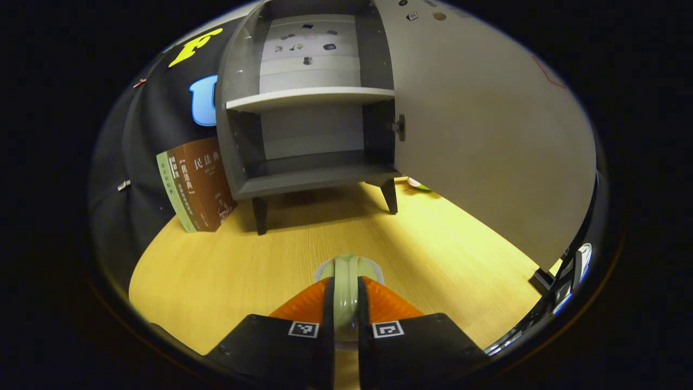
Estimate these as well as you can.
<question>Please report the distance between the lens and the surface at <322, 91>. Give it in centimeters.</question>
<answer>The surface at <322, 91> sits about 26.8cm away.</answer>
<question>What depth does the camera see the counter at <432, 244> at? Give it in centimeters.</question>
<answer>About 32.7cm.</answer>
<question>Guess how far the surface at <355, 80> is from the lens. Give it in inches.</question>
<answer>19.1in from the camera.</answer>
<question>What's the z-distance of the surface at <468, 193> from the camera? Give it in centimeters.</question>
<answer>Roughly 18.8cm from the viewpoint.</answer>
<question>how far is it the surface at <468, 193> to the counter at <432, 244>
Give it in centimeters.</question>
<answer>Just about 18.6cm.</answer>
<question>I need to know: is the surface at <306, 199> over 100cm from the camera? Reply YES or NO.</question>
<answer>NO</answer>
